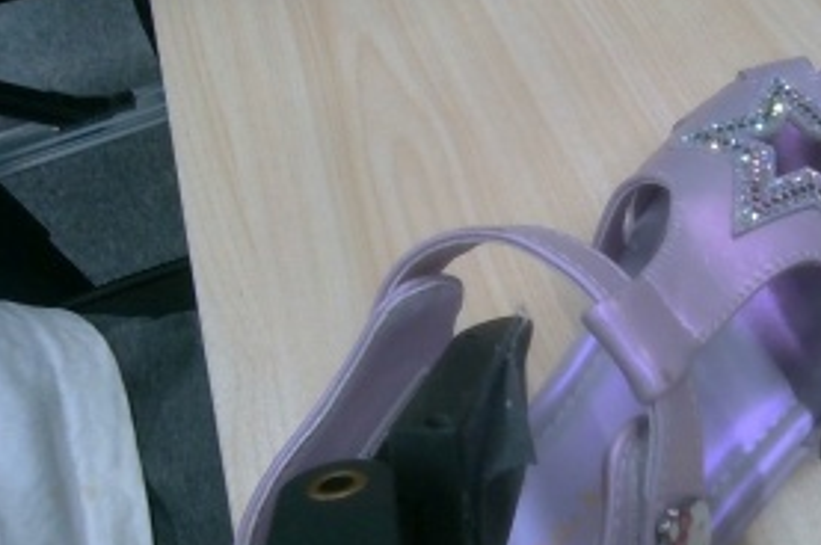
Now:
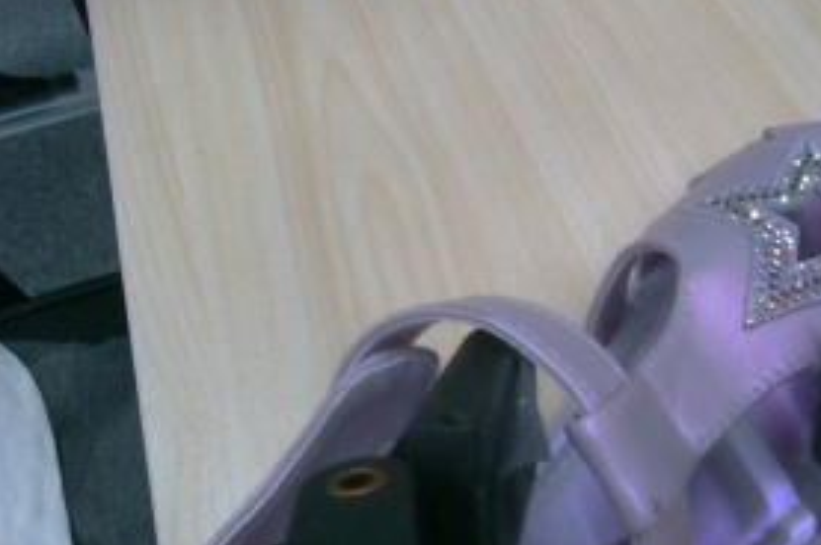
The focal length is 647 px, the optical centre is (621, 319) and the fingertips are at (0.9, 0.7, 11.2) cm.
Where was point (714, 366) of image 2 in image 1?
[709, 271]
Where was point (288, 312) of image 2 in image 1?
[330, 258]
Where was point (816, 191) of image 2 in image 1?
[788, 117]
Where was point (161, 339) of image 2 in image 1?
[220, 284]
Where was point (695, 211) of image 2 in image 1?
[682, 147]
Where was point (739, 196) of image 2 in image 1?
[718, 128]
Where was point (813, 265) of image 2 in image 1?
[790, 179]
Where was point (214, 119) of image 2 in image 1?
[262, 96]
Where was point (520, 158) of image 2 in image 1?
[535, 120]
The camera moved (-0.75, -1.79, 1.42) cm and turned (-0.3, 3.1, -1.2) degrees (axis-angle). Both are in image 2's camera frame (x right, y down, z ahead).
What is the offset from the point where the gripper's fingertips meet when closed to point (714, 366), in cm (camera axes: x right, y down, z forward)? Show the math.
Match in image 1: (709, 271)
Lens distortion: small
Corrected for the turn = (709, 271) rotated by (0.3, -3.1, 1.2) degrees = (675, 269)
Shift in y = 269 − 366 = -97 px
Pixels from centre = 269 − 319 = -50 px
Depth = (focal length × move down − pixels from centre × move ahead) / shift = (647 × (-1.79) − (-50) × 1.42) / (-97) = (-1158.13 − (-71)) / (-97) = -1087.13 / (-97) = 11.2 cm
Right of the camera = (x − centre x) × depth / focal length = (714 − 621) × 11.2 / 647 = 1.6 cm
Down from the camera = (y − centre y) × depth / focal length = (366 − 319) × 11.2 / 647 = 0.8 cm
Offset = (right, down, depth) − fingertips = (1.6, 0.8, 11.2) − (0.9, 0.7, 11.2) = (0.7, 0.1, 0.0) cm
If I closed now, would that point be between the fingertips? yes
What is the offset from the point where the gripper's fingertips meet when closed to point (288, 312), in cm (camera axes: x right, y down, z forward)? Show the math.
Match in image 1: (330, 258)
Lens distortion: small
Corrected for the turn = (330, 258) rotated by (0.3, -3.1, 1.2) degrees = (288, 246)
Shift in y = 246 − 312 = -66 px
Pixels from centre = 246 − 319 = -73 px
Depth = (focal length × move down − pixels from centre × move ahead) / shift = (647 × (-1.79) − (-73) × 1.42) / (-66) = (-1158.13 − (-103.66)) / (-66) = -1054.47 / (-66) = 16.0 cm
Right of the camera = (x − centre x) × depth / focal length = (288 − 621) × 16.0 / 647 = -8.2 cm
Down from the camera = (y − centre y) × depth / focal length = (312 − 319) × 16.0 / 647 = -0.2 cm
Offset = (right, down, depth) − fingertips = (-8.2, -0.2, 16.0) − (0.9, 0.7, 11.2) = (-9.1, -0.9, 4.8) cm
If I closed now, would that point be between the fingertips? no
